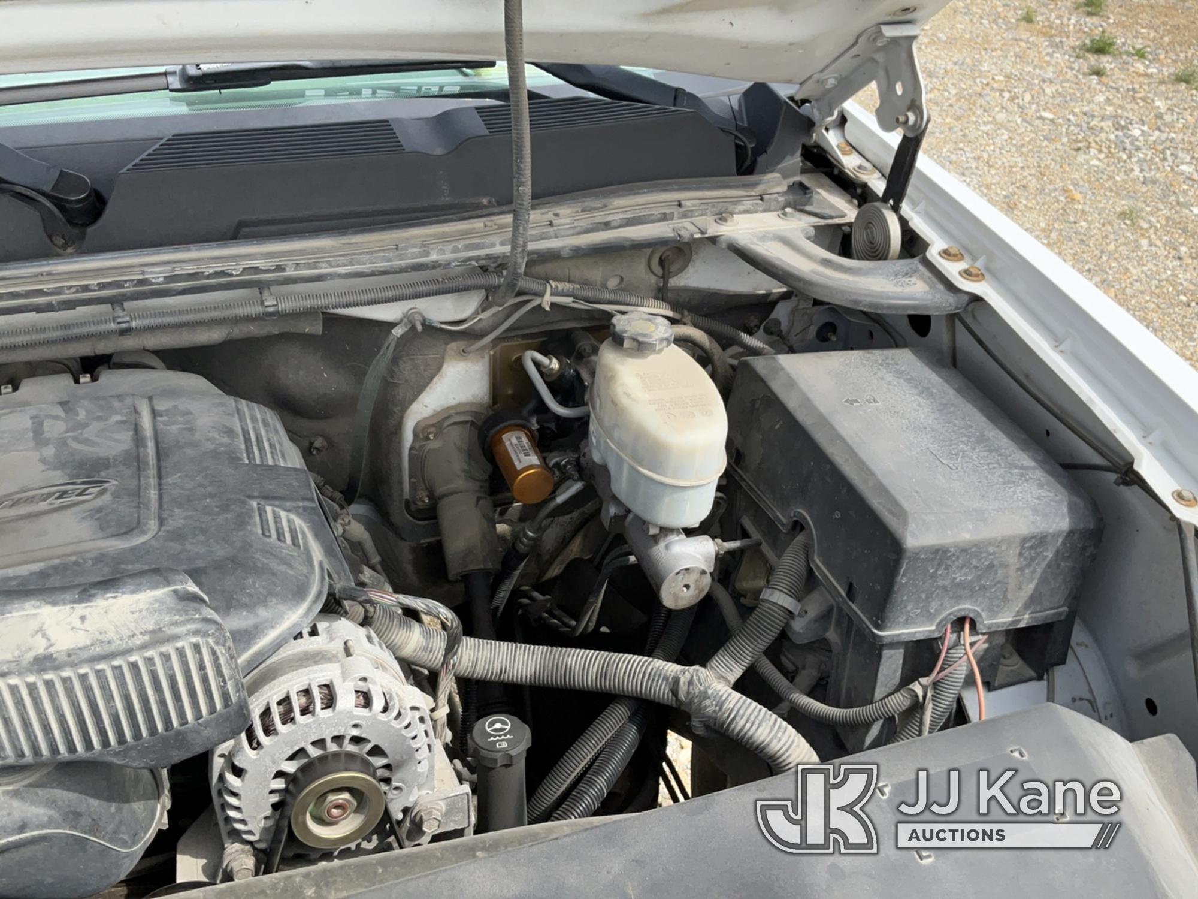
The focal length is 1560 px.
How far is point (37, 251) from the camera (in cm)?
123.8
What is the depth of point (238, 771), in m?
1.06
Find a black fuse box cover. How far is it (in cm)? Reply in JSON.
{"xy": [911, 492], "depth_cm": 118.7}
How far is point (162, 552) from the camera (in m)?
1.08
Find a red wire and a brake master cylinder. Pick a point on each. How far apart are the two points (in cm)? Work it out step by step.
Red wire: at (975, 673), depth ≈ 118.4 cm
Brake master cylinder: at (659, 450), depth ≈ 121.3 cm
Difference across the image ≈ 29.3 cm
Depth difference = 121.3 - 118.4 = 2.9 cm
Straight-line distance = √(difference across the image² + depth difference²) = √(29.3² + 2.9²) = 29.4 cm
